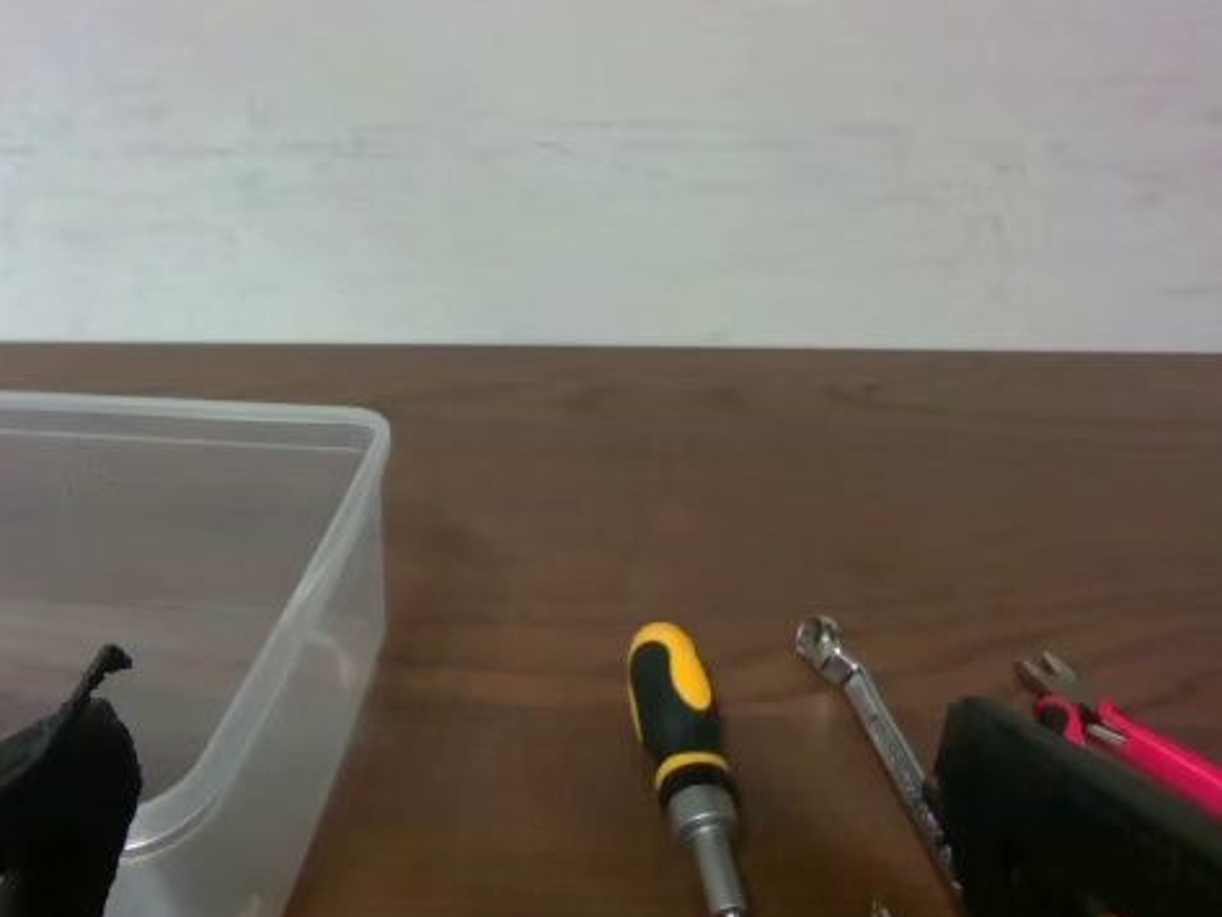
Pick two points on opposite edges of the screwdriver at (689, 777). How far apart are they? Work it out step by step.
Actual size ≈ 2.3 cm
Endpoints: (657, 785), (727, 768)
Size in pixels = √((727 − 657)² + (785 − 768)²) = 72 px
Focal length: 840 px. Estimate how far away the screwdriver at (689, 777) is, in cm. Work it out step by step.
Distance from the camera = focal length × actual size / size in pixels = 840 × 2.3 / 72 = 26.8 cm
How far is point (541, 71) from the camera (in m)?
0.524
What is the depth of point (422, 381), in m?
0.563
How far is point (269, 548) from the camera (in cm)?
31.5
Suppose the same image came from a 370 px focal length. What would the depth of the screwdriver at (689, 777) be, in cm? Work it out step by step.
Distance from the camera = focal length × actual size / size in pixels = 370 × 2.3 / 72 = 11.8 cm
